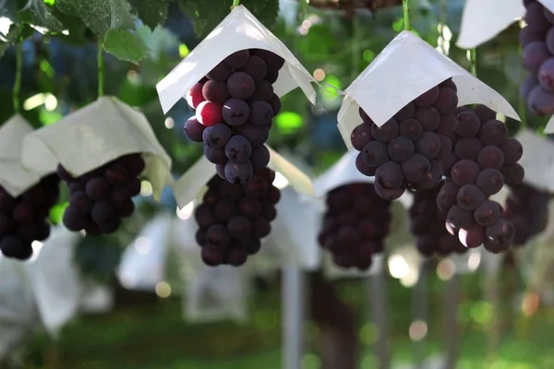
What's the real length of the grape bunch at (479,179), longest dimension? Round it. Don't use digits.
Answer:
nineteen centimetres
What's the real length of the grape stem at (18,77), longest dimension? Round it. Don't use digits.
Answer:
twelve centimetres
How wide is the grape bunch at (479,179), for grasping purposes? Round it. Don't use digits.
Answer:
ten centimetres
